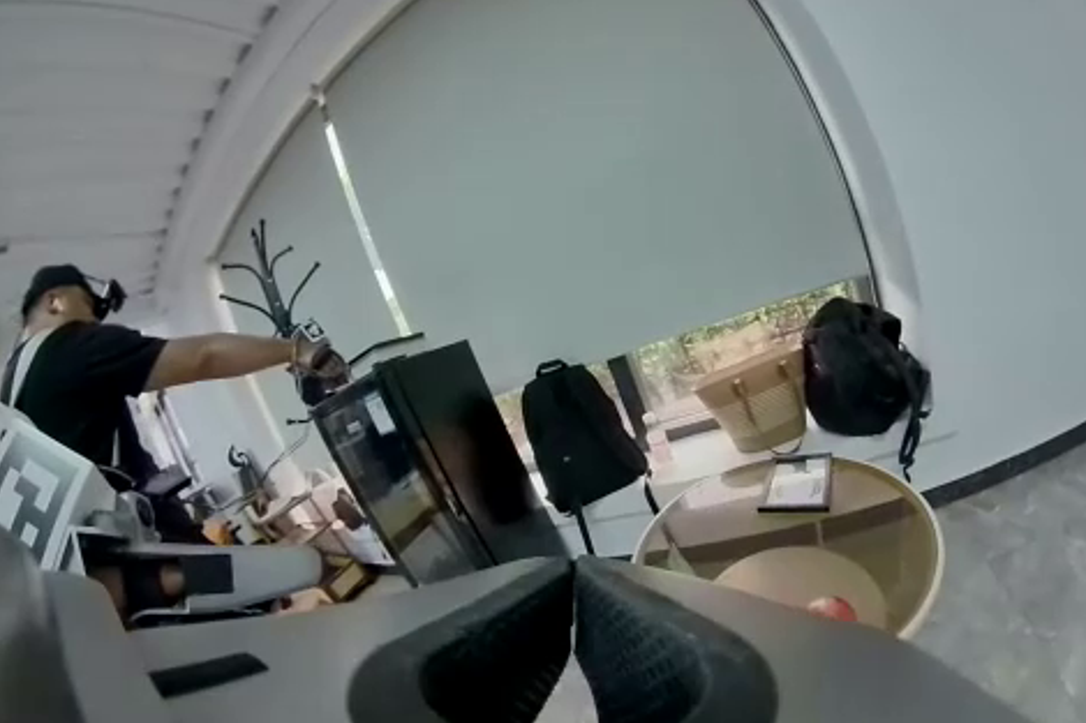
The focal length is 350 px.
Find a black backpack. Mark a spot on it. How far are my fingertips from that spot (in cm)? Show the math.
Where the fingertips would meet: at (549, 552), depth ≈ 10.7 cm
Black backpack: at (583, 449), depth ≈ 123.4 cm
Ahead = object depth - fingertip depth = 123.4 - 10.7 = 112.7 cm
Right of the fingertips ≈ 5.0 cm
Down from the fingertips ≈ 16.9 cm
Total distance = √(ahead² + right² + down²) = √(112.7² + 5.0² + 16.9²) = 114.1 cm
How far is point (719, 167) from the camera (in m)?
1.01
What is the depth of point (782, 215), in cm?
99.9
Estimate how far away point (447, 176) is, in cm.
129.7
